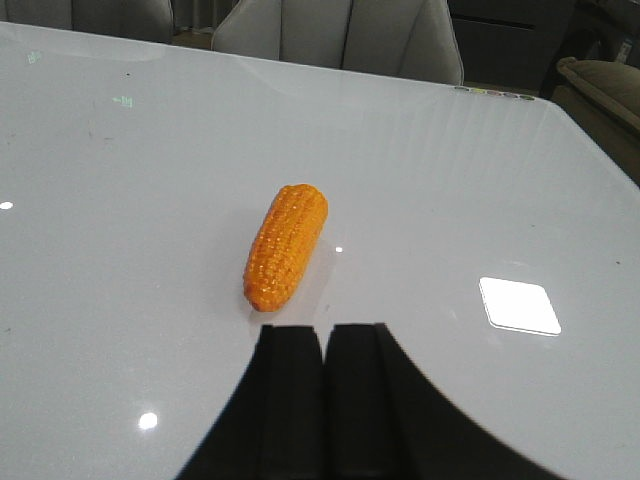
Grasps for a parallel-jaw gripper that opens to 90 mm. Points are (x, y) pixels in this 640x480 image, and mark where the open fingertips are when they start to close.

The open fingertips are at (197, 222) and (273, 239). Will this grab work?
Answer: No

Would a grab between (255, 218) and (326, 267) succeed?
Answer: Yes

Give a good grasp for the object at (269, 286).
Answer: [[243, 248], [323, 267]]

